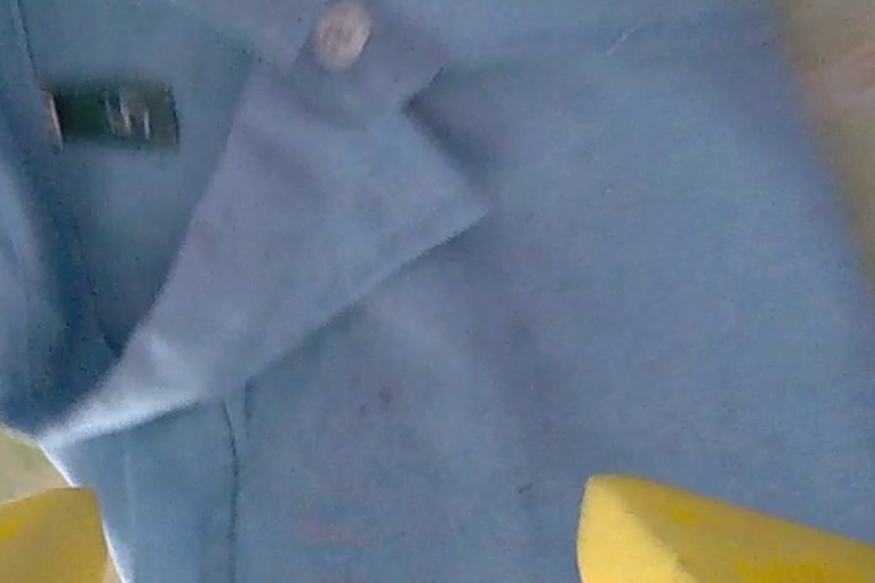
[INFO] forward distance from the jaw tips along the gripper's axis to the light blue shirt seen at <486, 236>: 92 mm
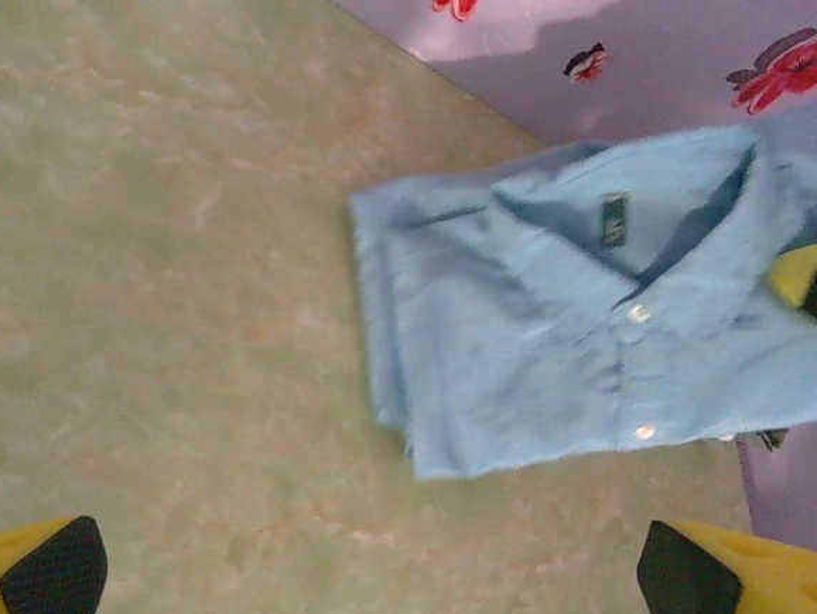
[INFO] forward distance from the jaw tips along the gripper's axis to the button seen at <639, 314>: 241 mm
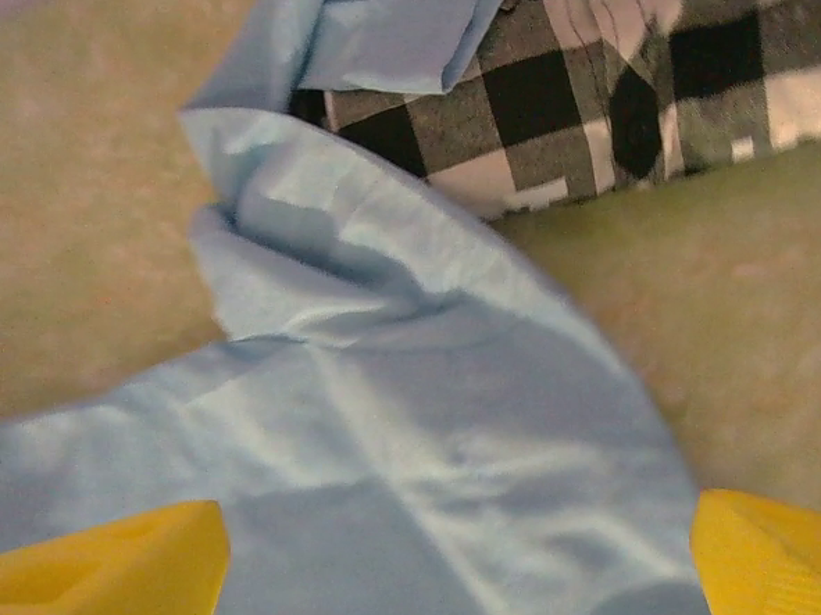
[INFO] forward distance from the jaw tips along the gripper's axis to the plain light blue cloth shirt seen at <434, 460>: 146 mm
